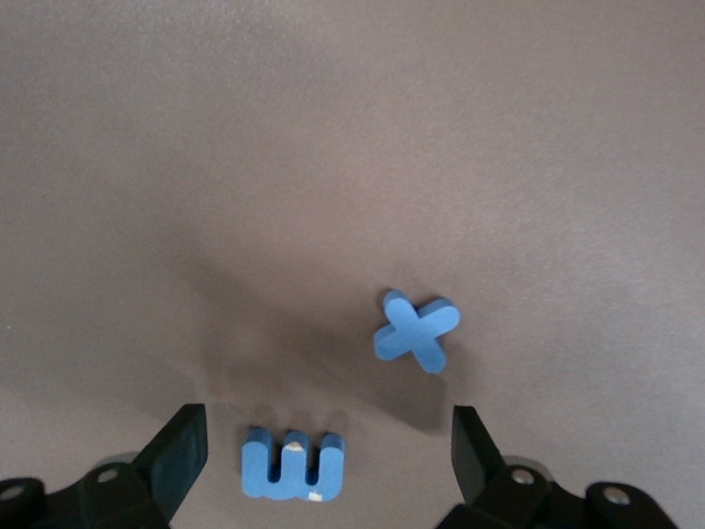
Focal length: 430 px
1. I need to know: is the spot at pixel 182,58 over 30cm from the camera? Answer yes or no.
no
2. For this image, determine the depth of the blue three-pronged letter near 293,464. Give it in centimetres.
about 15.1cm
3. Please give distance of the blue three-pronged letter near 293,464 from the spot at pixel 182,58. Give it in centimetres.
about 13.8cm
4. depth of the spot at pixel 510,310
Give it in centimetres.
about 14.4cm
